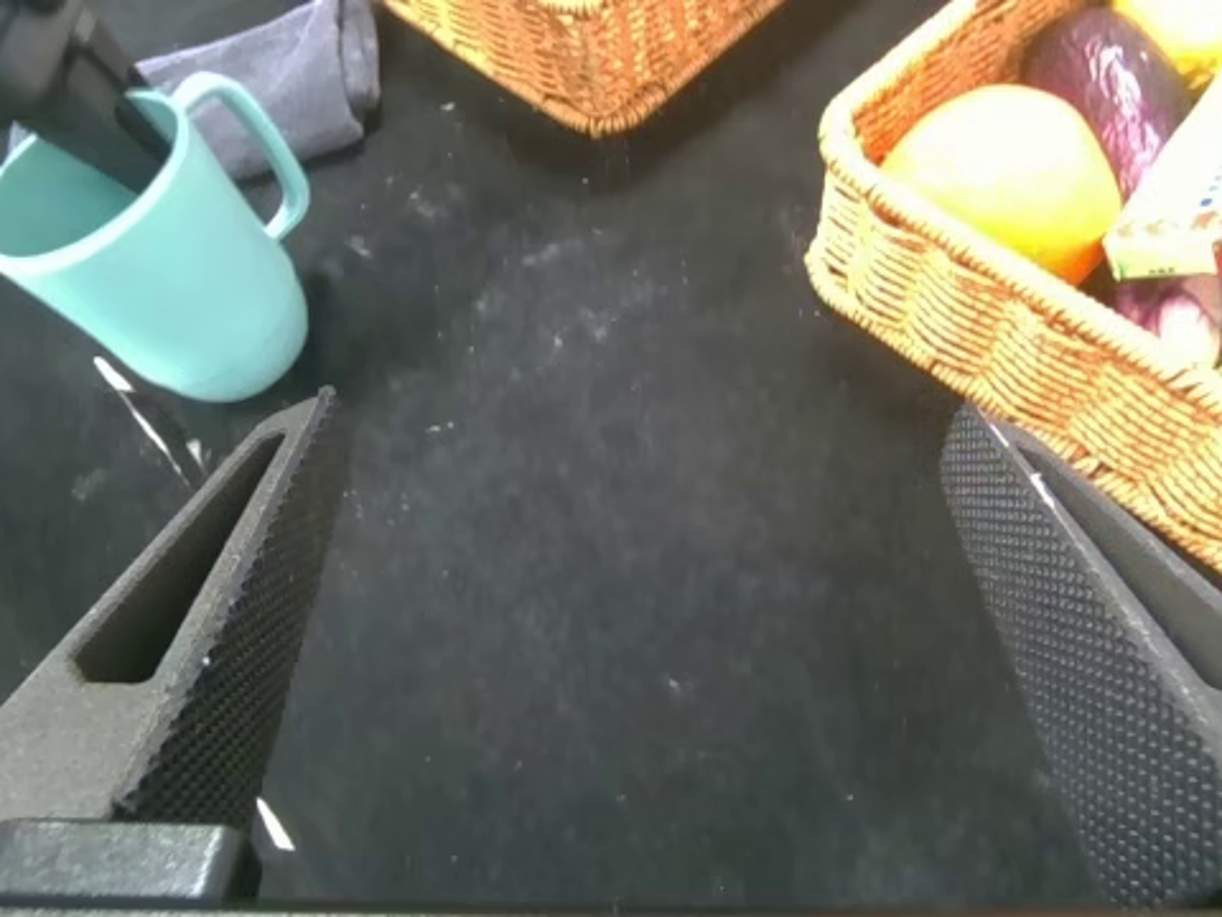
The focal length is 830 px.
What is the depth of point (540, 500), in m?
0.30
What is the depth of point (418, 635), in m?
0.29
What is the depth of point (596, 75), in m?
0.35
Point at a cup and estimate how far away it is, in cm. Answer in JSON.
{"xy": [161, 268], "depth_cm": 26.5}
